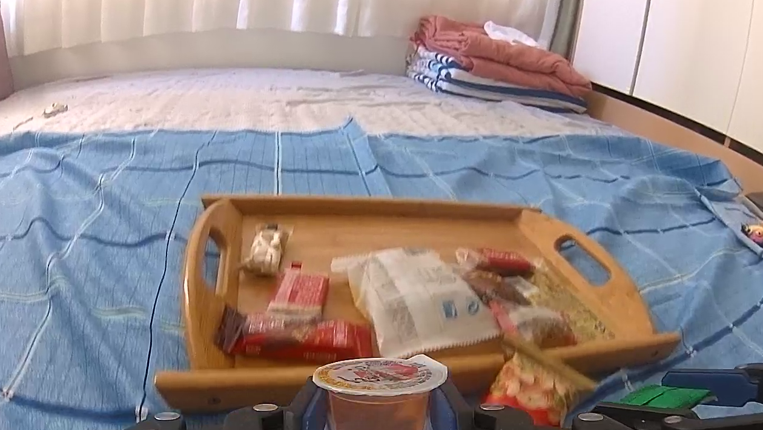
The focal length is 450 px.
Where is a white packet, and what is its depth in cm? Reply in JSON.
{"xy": [415, 299], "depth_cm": 29.4}
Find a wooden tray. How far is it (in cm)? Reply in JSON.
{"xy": [331, 228], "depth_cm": 42.3}
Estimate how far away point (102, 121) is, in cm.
74.1
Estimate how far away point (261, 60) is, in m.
1.427
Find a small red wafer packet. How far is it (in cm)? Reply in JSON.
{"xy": [261, 335], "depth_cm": 26.0}
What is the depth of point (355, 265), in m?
0.326
